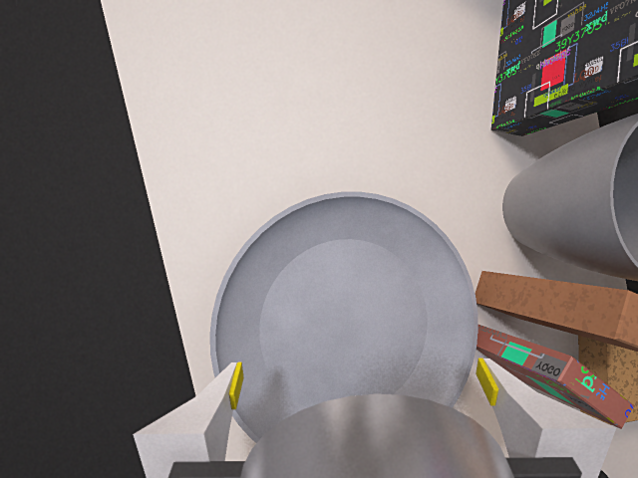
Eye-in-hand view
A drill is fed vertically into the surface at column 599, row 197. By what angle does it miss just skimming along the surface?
Approximately 2°

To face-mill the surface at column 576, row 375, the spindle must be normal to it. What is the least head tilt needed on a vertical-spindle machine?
Approximately 0°

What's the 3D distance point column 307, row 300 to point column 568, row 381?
Approximately 5 in

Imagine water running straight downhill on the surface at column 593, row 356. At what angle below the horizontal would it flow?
Approximately 90°

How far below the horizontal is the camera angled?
Approximately 76°

